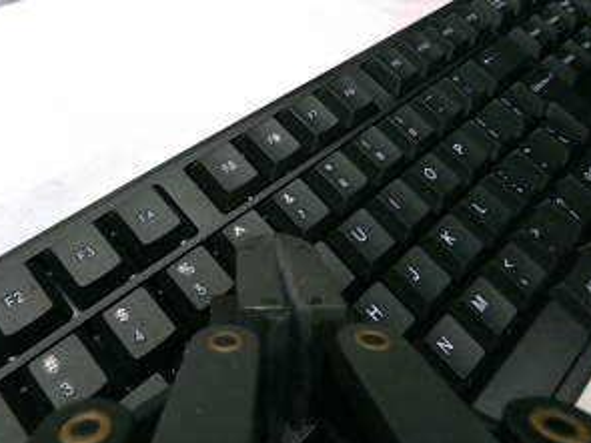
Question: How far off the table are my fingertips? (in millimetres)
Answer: 25

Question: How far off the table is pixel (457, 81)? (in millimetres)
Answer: 23

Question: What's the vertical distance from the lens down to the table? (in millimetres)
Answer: 125

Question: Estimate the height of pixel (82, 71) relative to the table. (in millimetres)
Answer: 0

